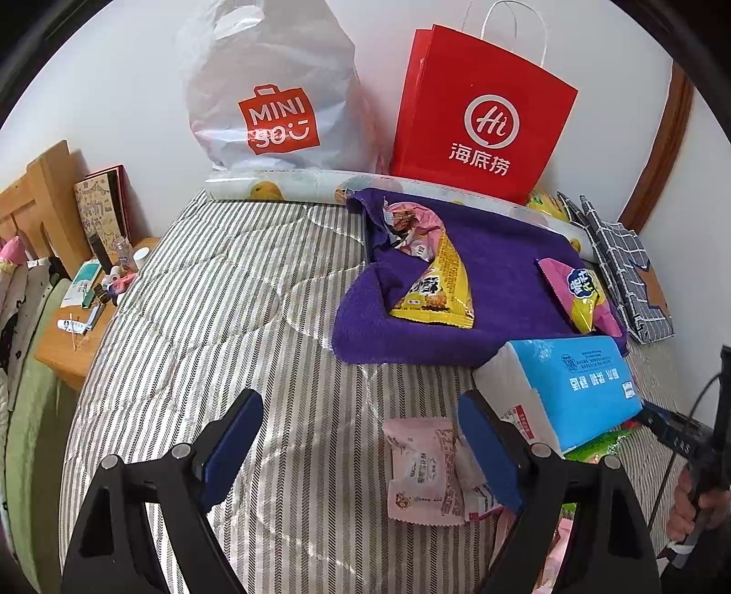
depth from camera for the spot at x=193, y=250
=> About 26.2 cm.
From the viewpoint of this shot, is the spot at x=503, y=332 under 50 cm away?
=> yep
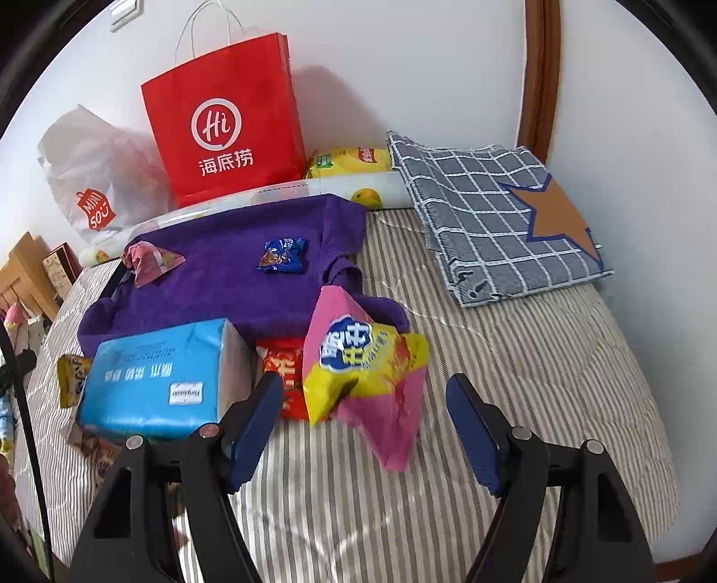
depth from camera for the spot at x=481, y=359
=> About 21.9 cm.
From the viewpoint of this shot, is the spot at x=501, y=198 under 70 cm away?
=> yep
